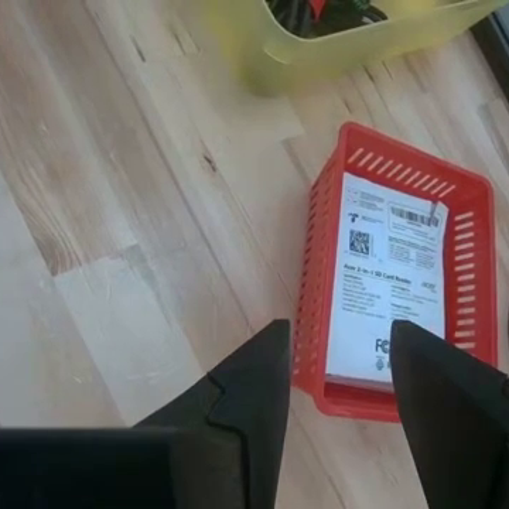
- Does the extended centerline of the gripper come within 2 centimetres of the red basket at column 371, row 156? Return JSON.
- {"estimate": false}
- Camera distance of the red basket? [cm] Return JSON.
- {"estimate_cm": 26.9}
